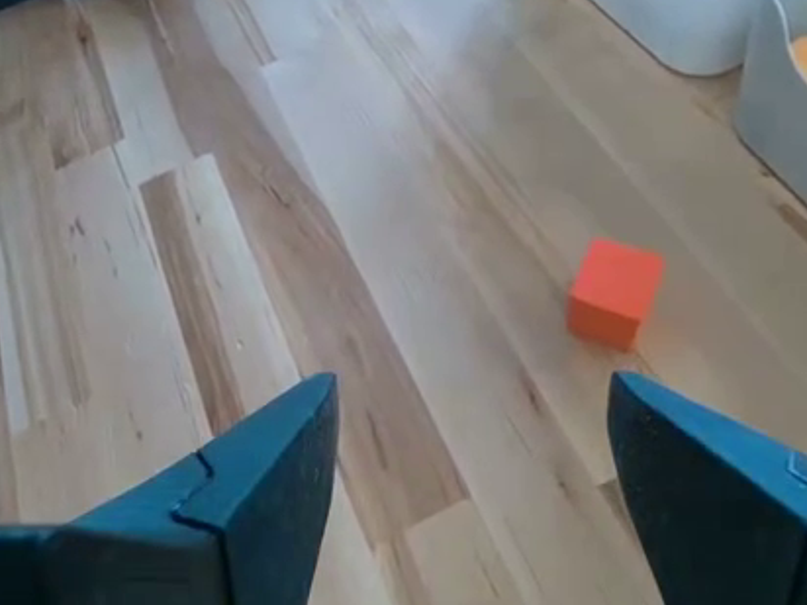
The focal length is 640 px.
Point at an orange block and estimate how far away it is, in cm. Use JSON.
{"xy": [623, 269], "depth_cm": 24.8}
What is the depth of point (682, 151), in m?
0.31
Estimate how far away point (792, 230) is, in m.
0.28
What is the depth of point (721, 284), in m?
0.27
